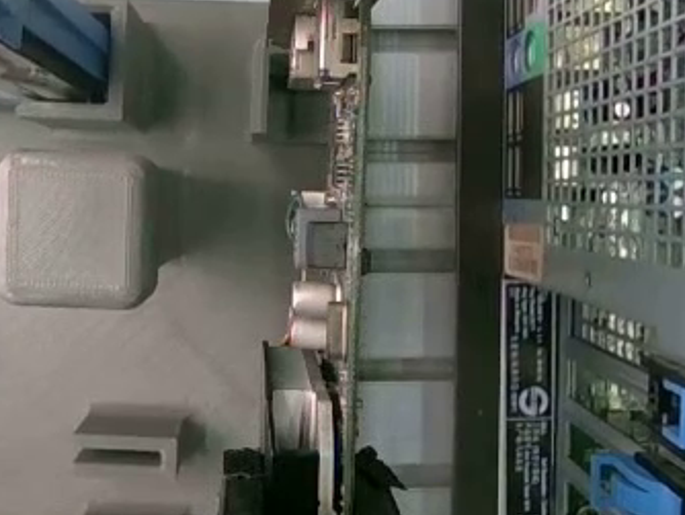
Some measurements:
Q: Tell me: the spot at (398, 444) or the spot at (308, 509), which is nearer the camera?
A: spot at (308, 509)
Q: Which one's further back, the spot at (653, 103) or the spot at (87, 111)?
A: spot at (87, 111)
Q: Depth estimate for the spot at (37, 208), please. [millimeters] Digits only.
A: 144
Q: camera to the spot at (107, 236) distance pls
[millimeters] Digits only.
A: 145
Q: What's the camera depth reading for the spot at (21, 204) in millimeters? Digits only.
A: 144
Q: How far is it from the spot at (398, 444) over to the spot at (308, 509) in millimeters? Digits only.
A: 175
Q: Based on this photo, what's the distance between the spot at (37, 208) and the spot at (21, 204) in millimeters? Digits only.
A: 3
